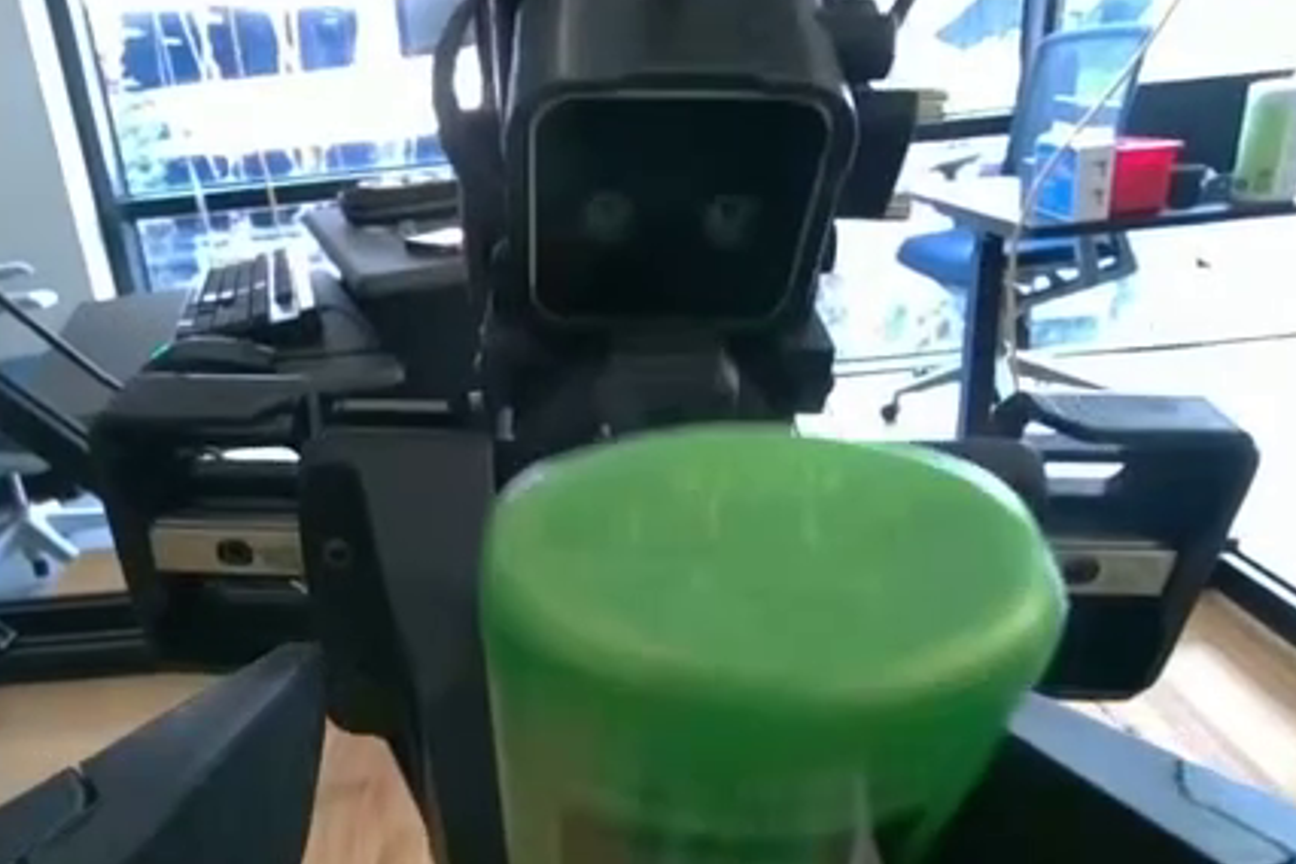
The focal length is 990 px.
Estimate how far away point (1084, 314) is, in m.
3.216
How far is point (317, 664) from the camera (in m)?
0.102
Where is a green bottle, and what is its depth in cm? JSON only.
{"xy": [777, 597], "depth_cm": 6.1}
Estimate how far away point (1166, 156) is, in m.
1.914
